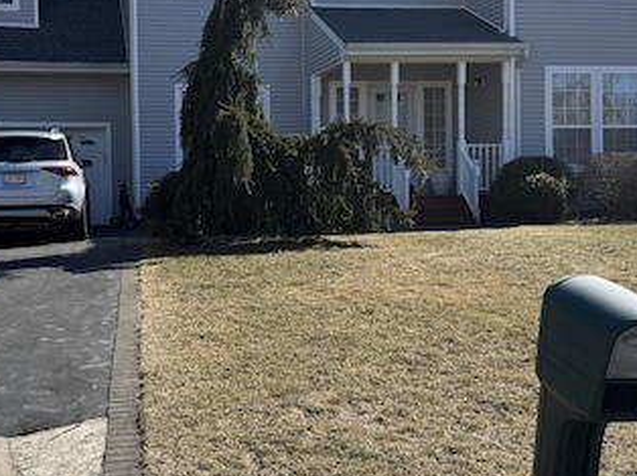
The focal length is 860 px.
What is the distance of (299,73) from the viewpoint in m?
19.2

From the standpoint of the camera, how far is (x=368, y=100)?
1952cm

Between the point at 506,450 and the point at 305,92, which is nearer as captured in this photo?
the point at 506,450

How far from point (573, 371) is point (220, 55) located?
31.0ft

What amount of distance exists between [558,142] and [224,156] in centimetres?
913

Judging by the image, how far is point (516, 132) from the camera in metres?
18.2

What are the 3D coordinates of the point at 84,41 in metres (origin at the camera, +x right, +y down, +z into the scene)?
(-5.06, -4.26, 18.11)

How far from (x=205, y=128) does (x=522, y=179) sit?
6822 mm

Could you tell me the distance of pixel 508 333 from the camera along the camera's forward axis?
731cm

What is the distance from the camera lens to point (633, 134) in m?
19.1

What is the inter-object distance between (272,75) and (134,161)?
11.9 ft

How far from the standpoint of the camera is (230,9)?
12.4m

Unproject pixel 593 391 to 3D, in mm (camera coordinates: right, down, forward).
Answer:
(1150, 651, 3890)

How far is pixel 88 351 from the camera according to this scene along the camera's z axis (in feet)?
22.9

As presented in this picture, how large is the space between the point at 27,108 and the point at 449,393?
14260 mm

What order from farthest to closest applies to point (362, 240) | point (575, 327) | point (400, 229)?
point (400, 229) > point (362, 240) > point (575, 327)

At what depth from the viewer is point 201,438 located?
4963 millimetres

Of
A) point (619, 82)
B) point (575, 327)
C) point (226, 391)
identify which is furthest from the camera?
point (619, 82)

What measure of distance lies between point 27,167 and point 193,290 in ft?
14.3

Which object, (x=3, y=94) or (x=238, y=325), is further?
(x=3, y=94)

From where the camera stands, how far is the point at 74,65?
57.5ft

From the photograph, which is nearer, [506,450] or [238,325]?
[506,450]

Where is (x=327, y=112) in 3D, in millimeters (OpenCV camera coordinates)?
(177, -2806, 19372)
